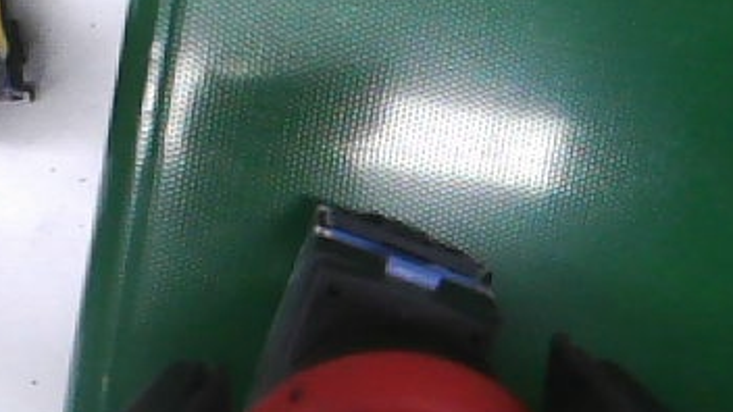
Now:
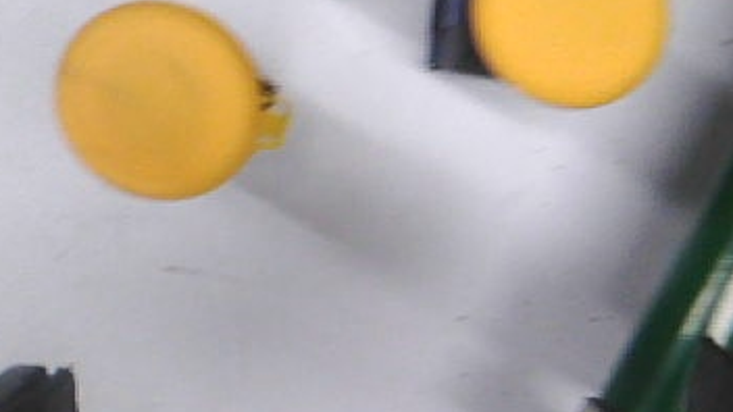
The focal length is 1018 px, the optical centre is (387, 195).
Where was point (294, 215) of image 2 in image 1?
out of view
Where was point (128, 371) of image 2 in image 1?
out of view
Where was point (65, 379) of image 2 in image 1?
on the gripper
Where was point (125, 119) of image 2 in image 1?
out of view
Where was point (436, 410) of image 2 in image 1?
out of view
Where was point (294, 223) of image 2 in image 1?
out of view
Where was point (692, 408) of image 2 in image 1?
on the gripper
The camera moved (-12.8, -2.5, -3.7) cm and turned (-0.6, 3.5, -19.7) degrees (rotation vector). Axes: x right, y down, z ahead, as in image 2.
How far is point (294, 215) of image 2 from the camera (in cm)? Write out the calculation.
In image 1: out of view, so can't triangulate
Depth by eye ≈ 26.8 cm
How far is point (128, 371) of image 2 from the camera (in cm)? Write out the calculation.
In image 1: out of view, so can't triangulate
Depth by eye ≈ 26.8 cm
